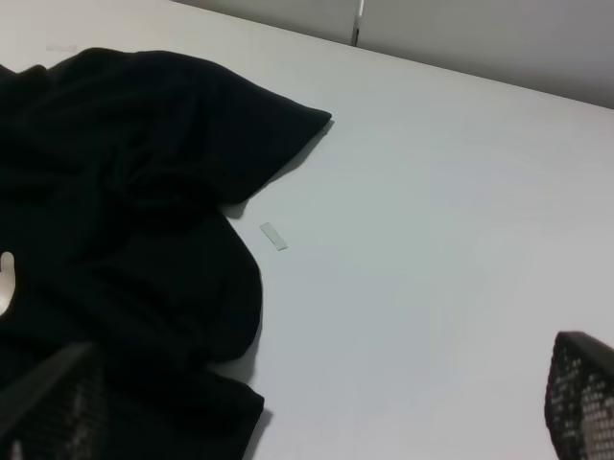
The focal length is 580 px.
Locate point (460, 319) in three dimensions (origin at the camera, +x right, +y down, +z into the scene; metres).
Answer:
(0.115, 0.068, 0.446)

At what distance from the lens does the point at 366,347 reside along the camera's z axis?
422mm

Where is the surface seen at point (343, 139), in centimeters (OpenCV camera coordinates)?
(3.4, -9.0, 57.7)

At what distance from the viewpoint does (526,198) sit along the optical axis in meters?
0.544

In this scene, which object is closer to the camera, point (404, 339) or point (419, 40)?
point (404, 339)

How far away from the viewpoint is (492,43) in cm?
65.9

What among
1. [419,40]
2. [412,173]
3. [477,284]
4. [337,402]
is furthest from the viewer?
[419,40]

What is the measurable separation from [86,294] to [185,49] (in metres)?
0.348

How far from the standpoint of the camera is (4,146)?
19.26 inches

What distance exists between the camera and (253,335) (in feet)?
1.361

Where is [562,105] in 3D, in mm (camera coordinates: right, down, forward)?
(279, -137, 650)

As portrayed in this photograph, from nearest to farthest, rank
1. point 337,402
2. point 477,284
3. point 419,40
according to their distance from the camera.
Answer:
point 337,402
point 477,284
point 419,40

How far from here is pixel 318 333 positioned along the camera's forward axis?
42.6 cm

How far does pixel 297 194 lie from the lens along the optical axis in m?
0.521

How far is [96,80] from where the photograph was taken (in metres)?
0.546

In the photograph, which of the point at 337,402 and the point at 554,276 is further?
the point at 554,276

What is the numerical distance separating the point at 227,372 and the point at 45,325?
0.420 ft

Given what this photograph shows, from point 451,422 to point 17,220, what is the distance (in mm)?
356

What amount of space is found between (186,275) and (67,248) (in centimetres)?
9.2

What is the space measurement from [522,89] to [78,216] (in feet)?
1.607

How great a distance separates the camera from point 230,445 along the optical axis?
0.361 m

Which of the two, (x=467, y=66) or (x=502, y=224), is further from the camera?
(x=467, y=66)

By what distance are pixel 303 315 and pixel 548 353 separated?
182 millimetres
